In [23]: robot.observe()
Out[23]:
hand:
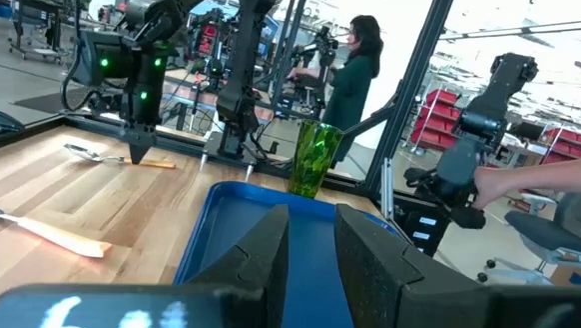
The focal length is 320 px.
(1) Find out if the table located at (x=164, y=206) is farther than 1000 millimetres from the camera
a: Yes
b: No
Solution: b
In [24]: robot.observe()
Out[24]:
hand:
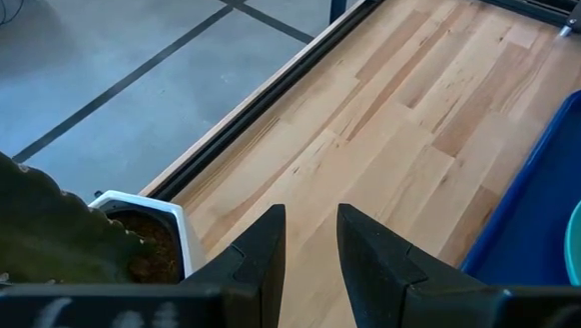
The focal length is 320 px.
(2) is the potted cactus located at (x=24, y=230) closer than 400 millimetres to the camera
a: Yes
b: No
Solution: a
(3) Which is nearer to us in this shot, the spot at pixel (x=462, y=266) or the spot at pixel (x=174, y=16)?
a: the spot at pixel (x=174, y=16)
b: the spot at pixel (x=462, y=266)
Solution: b
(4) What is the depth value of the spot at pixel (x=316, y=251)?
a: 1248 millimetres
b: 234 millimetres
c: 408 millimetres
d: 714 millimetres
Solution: c
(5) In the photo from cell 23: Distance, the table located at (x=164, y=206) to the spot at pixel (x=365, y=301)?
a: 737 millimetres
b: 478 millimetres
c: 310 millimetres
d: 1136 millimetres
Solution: b
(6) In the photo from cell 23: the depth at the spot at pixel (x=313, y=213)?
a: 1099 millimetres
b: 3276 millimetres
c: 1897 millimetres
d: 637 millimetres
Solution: d
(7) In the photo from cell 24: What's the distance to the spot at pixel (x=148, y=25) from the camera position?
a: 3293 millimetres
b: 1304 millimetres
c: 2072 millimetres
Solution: c
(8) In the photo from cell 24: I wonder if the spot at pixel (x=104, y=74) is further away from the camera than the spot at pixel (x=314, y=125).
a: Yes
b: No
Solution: a
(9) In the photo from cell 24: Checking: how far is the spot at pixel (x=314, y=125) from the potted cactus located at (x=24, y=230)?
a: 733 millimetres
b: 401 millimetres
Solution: b
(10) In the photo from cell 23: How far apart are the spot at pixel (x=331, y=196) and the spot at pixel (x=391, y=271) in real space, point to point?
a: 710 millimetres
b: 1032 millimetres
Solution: a
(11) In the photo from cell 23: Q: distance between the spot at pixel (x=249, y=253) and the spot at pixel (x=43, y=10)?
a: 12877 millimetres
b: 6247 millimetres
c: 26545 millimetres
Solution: b
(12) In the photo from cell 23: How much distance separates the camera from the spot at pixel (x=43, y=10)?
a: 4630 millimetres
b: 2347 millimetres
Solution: a
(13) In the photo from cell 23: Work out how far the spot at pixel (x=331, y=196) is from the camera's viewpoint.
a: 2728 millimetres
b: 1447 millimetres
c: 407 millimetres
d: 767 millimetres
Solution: d
